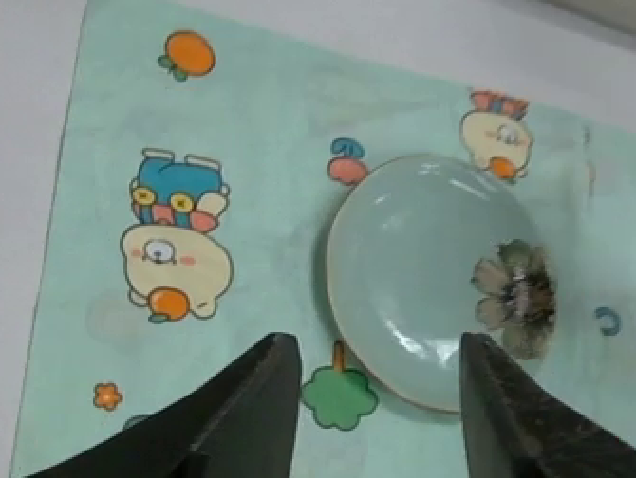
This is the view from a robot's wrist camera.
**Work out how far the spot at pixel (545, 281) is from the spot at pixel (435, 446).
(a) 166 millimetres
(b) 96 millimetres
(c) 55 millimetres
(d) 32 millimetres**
a

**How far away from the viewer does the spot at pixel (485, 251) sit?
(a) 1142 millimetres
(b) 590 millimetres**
b

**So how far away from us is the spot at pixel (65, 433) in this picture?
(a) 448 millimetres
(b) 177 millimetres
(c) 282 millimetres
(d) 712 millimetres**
a

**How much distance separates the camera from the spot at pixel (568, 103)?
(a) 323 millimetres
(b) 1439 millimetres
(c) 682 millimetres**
c

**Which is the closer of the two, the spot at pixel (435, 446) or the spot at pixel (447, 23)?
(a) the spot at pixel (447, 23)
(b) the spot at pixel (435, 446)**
b

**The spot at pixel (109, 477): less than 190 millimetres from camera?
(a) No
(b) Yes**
b

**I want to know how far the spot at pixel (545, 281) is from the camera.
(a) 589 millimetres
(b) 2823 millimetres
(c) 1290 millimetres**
a

